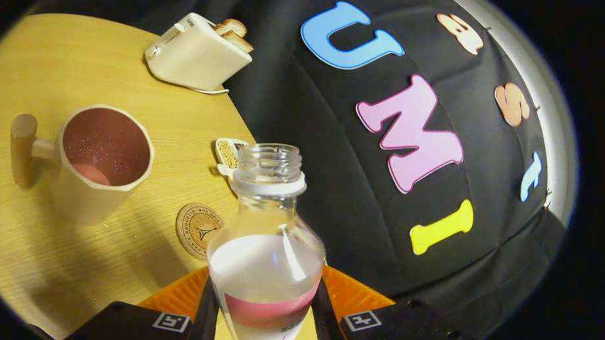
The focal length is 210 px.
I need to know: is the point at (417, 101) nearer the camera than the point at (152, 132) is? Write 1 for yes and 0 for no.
0
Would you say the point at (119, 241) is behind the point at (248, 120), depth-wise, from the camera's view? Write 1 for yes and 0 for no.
0
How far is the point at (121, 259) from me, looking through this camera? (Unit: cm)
13.1 centimetres
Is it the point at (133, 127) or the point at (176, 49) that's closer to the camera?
The point at (133, 127)
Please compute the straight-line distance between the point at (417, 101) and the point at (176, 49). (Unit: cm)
68.3 centimetres
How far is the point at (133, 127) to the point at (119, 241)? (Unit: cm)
13.3 centimetres
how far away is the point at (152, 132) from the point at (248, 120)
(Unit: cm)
43.2 centimetres
